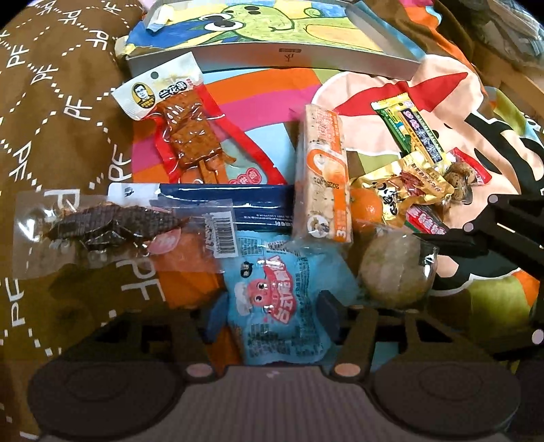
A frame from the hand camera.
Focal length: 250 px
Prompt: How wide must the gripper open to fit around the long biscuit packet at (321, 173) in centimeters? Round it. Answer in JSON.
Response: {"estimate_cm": 4}

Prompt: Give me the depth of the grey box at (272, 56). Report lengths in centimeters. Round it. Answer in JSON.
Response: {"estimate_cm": 21}

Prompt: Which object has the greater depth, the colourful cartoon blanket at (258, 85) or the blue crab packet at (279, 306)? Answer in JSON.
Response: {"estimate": "colourful cartoon blanket"}

